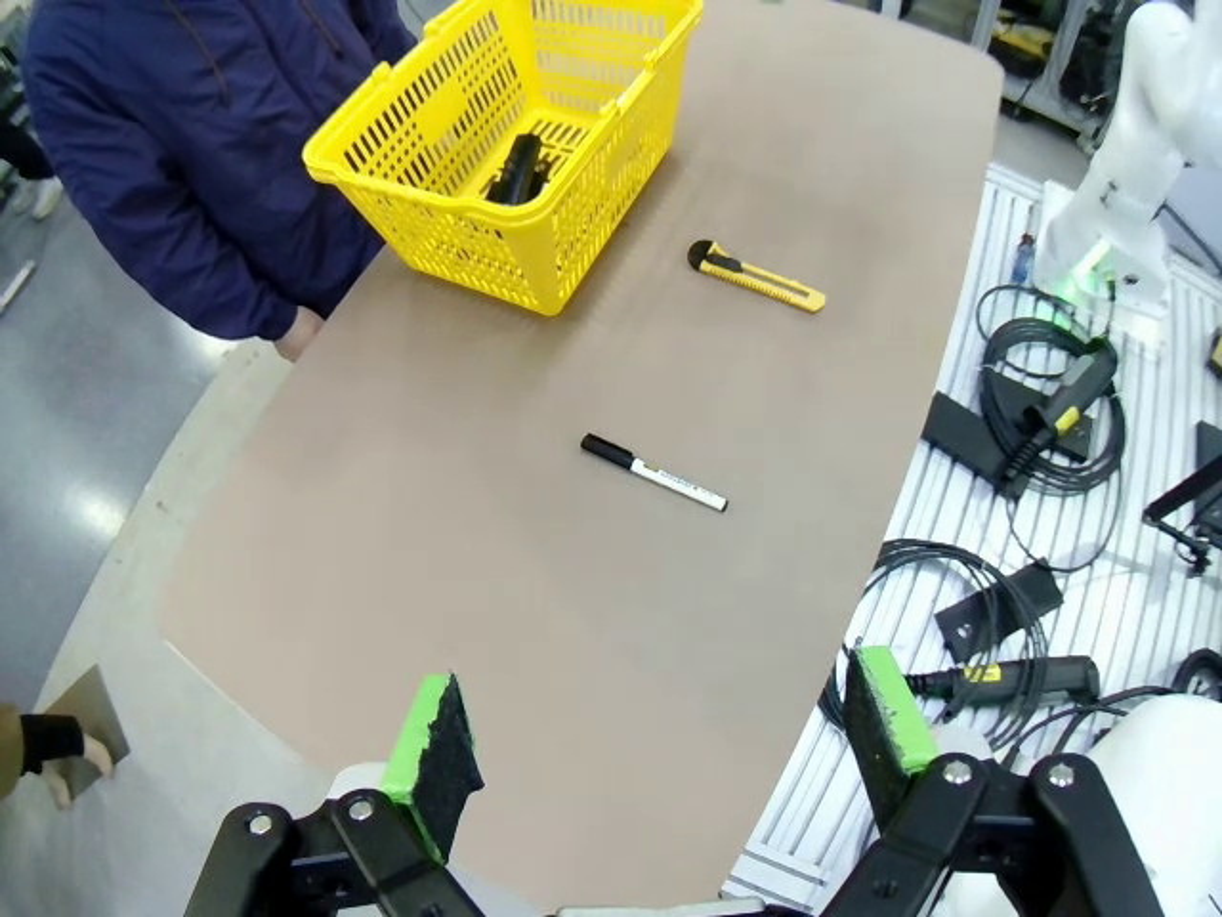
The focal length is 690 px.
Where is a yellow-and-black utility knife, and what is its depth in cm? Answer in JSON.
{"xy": [757, 276], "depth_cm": 65.1}
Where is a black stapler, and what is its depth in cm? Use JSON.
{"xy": [514, 170], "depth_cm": 68.5}
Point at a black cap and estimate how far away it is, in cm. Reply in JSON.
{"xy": [608, 451], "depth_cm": 59.8}
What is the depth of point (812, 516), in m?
0.565
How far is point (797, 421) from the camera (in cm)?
59.9
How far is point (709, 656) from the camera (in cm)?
53.1
